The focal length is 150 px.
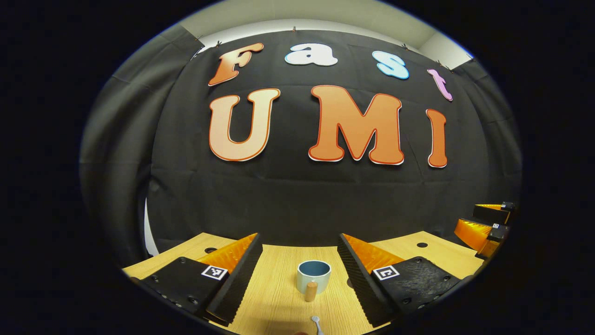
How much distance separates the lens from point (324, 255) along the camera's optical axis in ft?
1.750

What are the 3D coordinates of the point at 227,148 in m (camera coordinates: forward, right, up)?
(0.542, -0.278, 0.098)

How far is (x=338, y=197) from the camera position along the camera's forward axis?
21.23 inches

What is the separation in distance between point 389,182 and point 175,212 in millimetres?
1052

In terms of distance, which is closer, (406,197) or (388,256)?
(388,256)

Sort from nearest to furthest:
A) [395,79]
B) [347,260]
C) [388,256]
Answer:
1. [388,256]
2. [347,260]
3. [395,79]

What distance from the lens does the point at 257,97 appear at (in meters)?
0.527

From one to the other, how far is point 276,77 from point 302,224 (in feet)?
2.315

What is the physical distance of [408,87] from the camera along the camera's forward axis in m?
0.493

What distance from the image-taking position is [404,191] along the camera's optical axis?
52.4cm

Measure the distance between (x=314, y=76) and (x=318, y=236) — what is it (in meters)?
0.766

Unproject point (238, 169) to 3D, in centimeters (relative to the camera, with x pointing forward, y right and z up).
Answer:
(54.4, -22.6, 0.2)

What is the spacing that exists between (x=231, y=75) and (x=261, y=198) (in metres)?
0.675

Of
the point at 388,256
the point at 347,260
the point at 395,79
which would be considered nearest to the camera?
the point at 388,256

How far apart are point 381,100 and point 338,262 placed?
79.6 cm

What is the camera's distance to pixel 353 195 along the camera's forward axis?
54.0 centimetres

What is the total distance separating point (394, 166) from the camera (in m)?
0.519

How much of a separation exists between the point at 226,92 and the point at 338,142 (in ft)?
1.813

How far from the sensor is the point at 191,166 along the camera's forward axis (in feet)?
1.826

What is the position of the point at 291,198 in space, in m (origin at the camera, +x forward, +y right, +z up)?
(0.541, -0.020, -0.120)

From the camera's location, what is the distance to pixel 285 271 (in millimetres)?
426

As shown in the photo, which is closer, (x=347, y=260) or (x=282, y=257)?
(x=347, y=260)

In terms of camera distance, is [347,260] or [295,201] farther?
[295,201]
